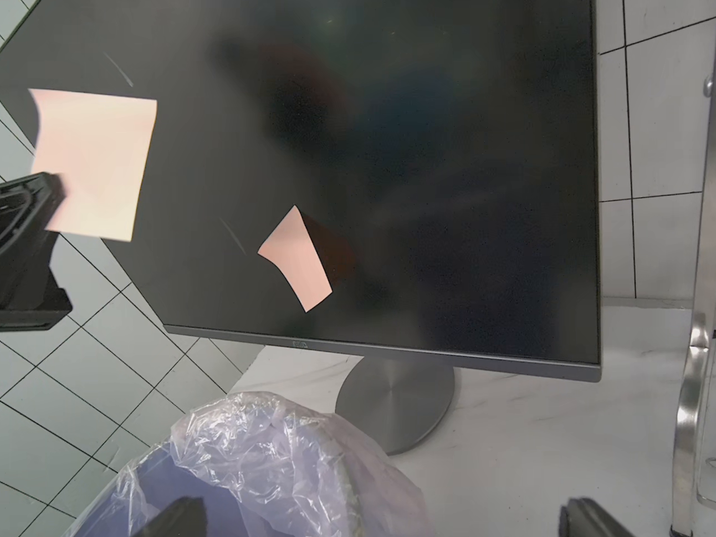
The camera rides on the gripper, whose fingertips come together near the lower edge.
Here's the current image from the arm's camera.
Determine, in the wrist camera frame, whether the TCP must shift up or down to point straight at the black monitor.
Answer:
up
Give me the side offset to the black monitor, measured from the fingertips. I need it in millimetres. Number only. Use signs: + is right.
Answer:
-4
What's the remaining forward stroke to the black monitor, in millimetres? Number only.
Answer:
202
